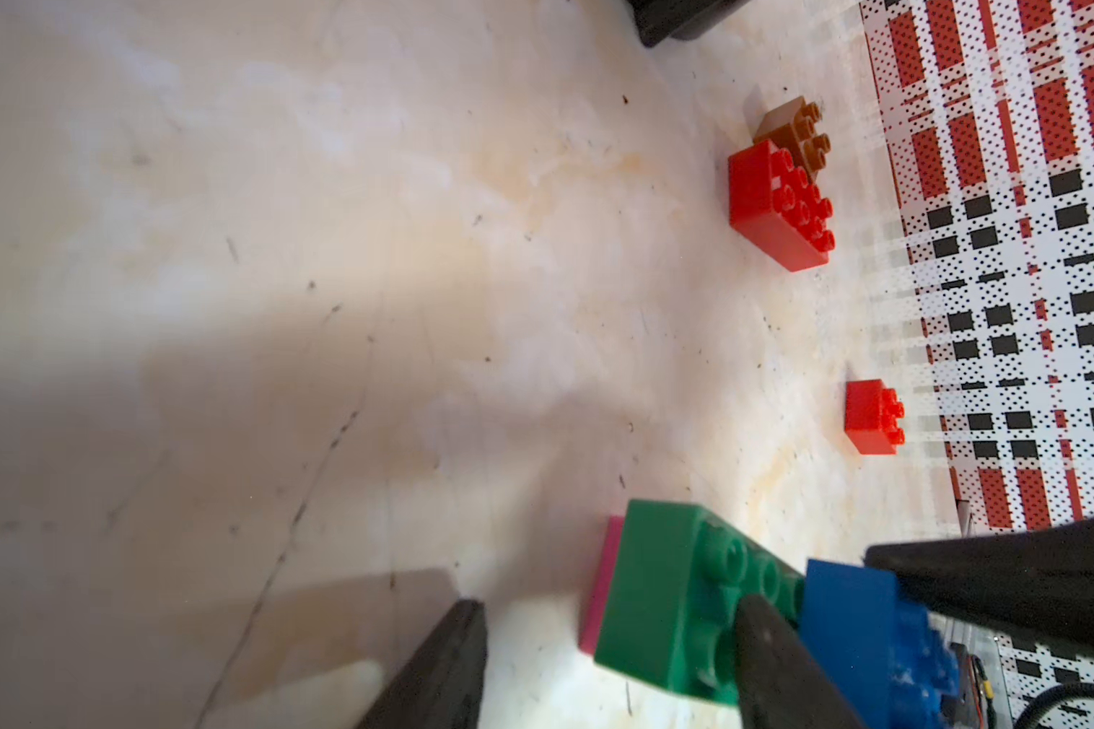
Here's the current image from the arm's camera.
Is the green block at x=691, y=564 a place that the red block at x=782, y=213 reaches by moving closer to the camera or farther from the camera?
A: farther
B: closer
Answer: B: closer
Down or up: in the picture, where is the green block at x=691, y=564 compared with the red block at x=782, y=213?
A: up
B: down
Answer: B: down
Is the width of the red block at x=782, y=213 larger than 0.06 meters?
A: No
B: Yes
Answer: A: No
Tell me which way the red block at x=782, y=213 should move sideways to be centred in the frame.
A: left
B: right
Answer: A: left
